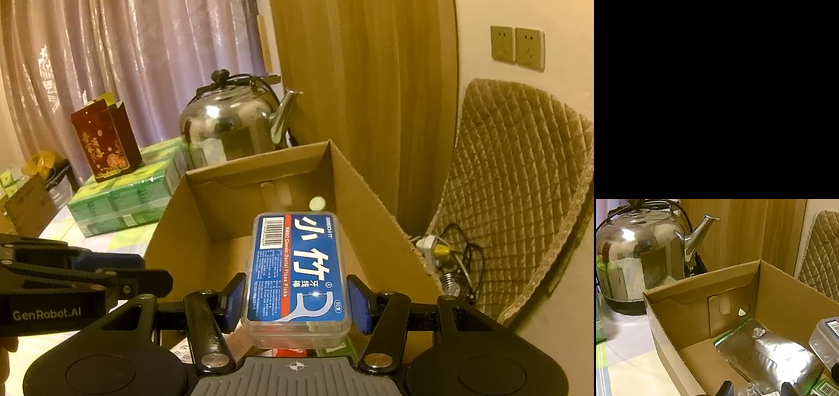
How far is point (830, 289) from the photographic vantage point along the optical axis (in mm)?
731

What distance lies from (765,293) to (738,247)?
37.9 cm

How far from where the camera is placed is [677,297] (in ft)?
1.13

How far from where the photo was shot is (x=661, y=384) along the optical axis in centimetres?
33.6

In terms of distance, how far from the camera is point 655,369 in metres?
0.36

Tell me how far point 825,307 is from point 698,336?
218mm

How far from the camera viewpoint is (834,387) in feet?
0.81

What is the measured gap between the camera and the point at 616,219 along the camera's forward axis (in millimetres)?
462

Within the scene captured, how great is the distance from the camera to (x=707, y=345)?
0.40 metres

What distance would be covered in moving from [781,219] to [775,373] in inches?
25.91

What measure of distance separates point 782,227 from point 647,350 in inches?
25.86

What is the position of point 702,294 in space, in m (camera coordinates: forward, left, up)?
(0.368, 0.023, 0.004)

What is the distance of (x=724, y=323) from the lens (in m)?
0.42

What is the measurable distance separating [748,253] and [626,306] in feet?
1.55

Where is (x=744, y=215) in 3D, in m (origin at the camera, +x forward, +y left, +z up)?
(0.709, -0.077, 0.266)

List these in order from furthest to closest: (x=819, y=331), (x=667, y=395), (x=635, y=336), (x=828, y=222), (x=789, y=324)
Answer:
1. (x=828, y=222)
2. (x=635, y=336)
3. (x=789, y=324)
4. (x=667, y=395)
5. (x=819, y=331)

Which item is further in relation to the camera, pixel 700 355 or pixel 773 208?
pixel 773 208

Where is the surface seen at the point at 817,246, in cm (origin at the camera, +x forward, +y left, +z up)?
(74.5, -34.2, 19.1)

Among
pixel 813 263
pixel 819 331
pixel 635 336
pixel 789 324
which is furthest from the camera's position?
pixel 813 263

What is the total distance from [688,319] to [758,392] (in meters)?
0.16

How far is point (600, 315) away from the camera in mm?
413

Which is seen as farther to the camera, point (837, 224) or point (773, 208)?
point (773, 208)
